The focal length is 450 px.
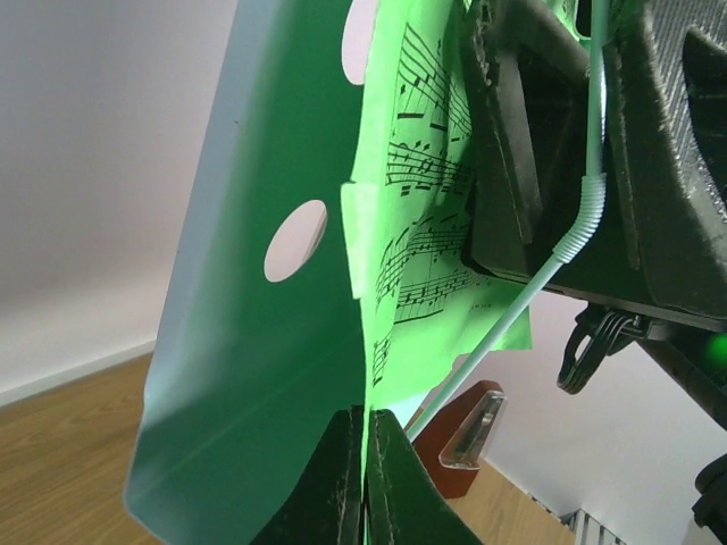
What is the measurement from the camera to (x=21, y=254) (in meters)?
0.479

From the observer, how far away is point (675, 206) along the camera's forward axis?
0.084 meters

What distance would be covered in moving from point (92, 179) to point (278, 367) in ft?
1.543

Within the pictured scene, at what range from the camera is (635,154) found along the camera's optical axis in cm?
8.2

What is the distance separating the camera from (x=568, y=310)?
2.501ft

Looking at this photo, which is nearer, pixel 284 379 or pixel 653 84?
pixel 653 84

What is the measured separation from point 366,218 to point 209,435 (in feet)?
0.261

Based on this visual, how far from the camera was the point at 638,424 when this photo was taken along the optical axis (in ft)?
2.433

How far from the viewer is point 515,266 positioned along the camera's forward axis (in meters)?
0.127

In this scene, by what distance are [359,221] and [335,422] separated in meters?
0.040

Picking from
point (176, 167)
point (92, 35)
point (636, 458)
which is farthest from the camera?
point (636, 458)

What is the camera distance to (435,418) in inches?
28.81

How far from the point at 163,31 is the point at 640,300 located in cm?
51.7

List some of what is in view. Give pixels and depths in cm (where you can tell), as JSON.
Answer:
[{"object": "metronome", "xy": [466, 436], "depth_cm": 68.6}, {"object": "perforated desk", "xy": [250, 341]}]

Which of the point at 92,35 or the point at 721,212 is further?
the point at 92,35

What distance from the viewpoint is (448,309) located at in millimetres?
163

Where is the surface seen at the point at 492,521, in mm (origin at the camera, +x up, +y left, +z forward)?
(-398, -212, 719)

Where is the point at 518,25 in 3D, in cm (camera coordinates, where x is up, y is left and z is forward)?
(4.9, -3.1, 8.6)
